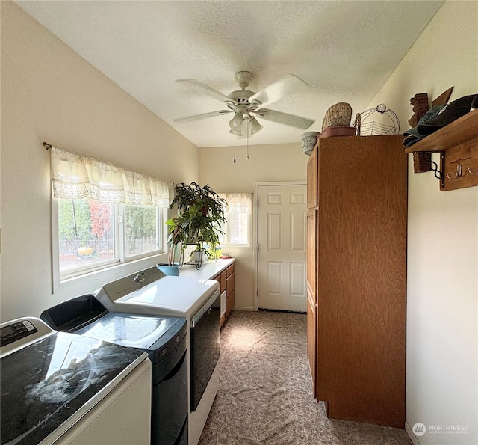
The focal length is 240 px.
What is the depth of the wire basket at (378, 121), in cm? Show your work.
Opposite edges: (352, 124), (399, 120)
Actual size ~ 38.3 cm
Size in the image = sqrt((399 - 352)**2 + (124 - 120)**2) = 47 px
Distance from the camera = focal length * actual size / size in the image = 240 * 38.3 / 47 = 195.6 cm
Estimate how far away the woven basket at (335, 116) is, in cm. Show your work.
Opposite edges: (323, 117), (352, 117)
Actual size ~ 20.6 cm
Size in the image = 352 - 323 = 29 px
Distance from the camera = focal length * actual size / size in the image = 240 * 20.6 / 29 = 170.5 cm
